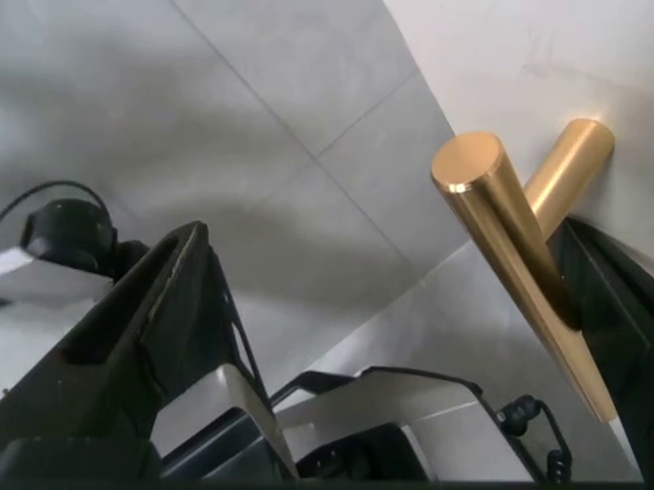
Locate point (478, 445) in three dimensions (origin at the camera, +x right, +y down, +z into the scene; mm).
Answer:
(206, 272, 596)

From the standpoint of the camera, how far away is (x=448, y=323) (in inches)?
33.74

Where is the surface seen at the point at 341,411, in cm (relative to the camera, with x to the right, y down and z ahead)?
(2.3, 26.2, 70.2)

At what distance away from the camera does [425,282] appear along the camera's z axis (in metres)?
0.928

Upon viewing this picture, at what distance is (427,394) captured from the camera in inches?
25.58

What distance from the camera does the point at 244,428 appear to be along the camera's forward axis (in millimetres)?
457

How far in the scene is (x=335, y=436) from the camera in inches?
26.72

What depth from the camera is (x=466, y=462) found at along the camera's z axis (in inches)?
23.47

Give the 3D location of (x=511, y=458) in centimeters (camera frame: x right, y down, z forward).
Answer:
(24.0, 27.7, 56.8)

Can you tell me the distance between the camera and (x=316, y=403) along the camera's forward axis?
2.405ft

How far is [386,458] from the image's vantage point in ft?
2.096

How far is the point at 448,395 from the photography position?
635 millimetres
